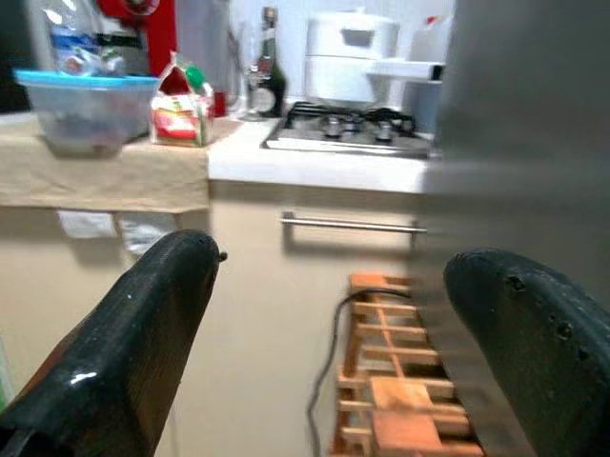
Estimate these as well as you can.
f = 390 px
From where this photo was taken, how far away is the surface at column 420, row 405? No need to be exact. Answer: around 14in
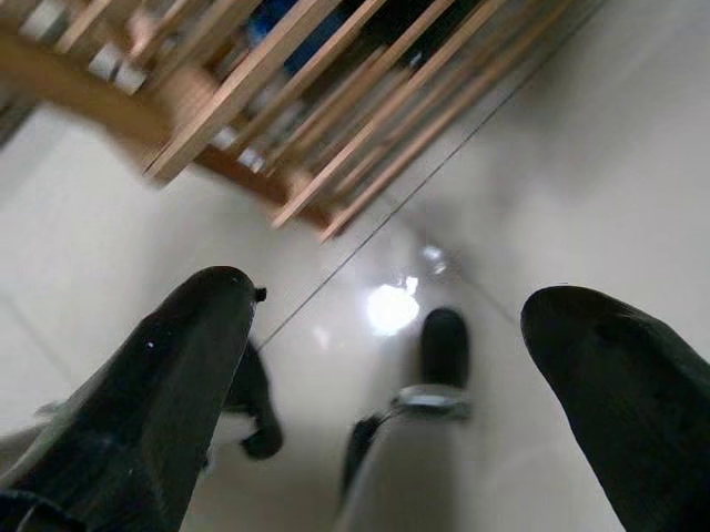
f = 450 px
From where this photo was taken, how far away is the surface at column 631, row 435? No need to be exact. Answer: around 3in
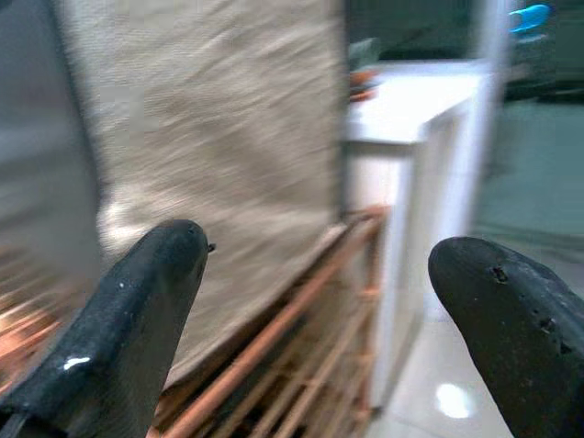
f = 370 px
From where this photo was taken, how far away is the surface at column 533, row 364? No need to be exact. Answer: around 3in
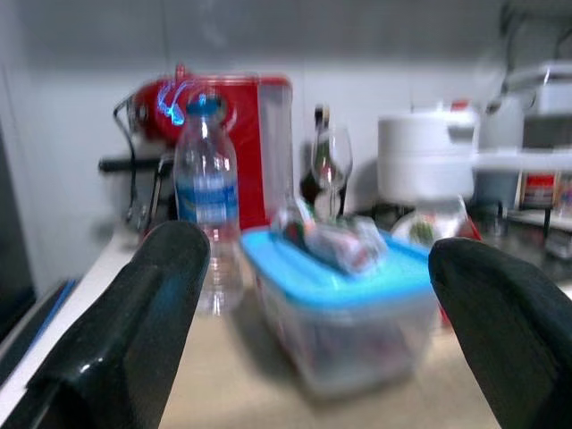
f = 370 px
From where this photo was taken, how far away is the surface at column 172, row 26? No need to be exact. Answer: around 26in
